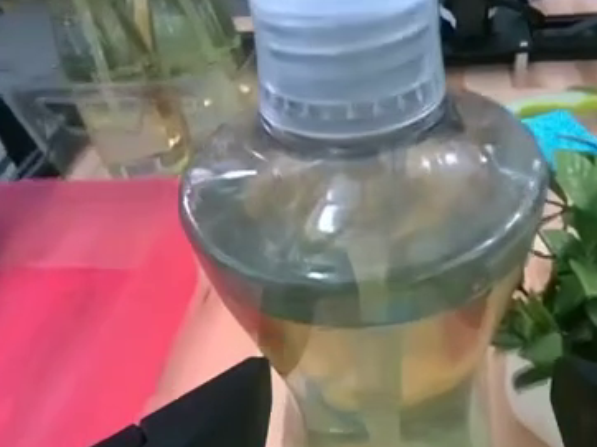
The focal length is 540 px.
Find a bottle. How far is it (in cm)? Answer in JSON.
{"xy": [149, 42], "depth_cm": 39.1}
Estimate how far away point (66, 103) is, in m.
0.396
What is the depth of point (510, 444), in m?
0.258
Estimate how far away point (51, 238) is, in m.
0.368
